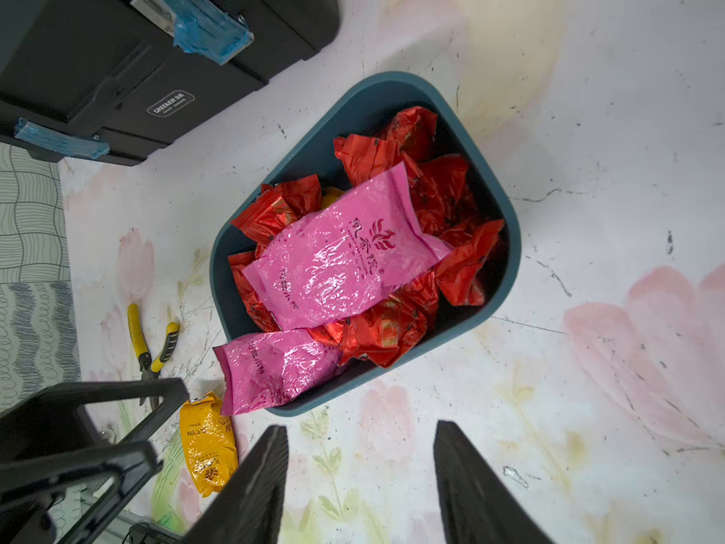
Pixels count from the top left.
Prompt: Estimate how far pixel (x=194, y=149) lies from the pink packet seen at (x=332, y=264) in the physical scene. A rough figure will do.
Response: About 33 cm

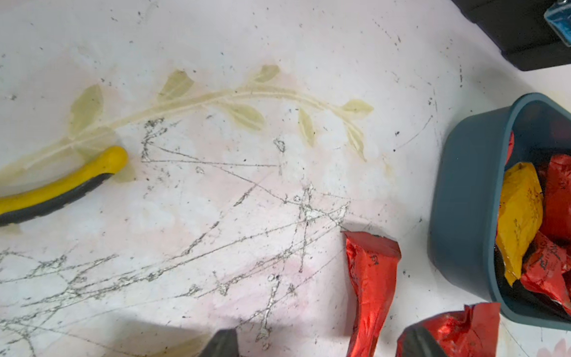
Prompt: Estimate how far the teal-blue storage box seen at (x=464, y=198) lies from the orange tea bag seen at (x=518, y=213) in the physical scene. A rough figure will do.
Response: About 8 cm

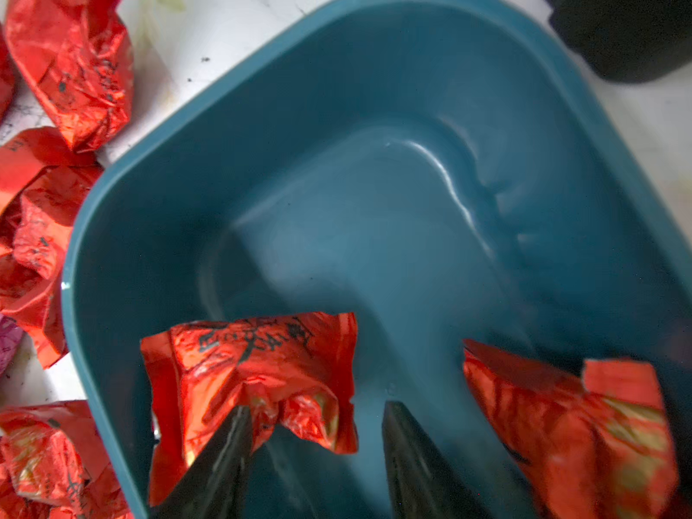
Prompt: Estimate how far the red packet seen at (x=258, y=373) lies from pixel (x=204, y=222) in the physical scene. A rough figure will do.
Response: About 8 cm

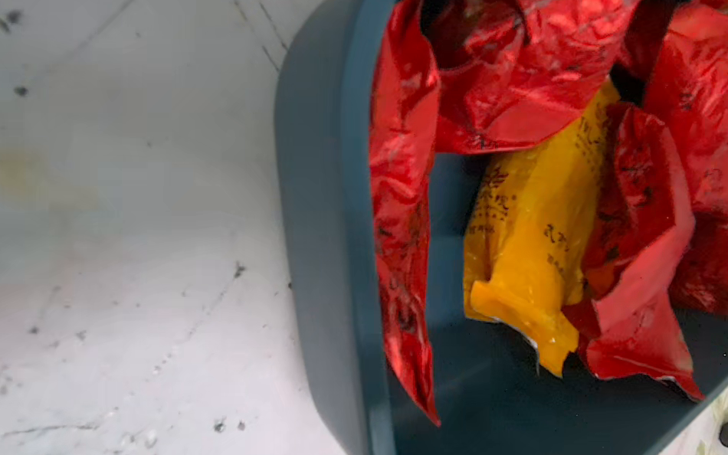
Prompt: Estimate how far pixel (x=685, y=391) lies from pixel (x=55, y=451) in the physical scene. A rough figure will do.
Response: About 20 cm

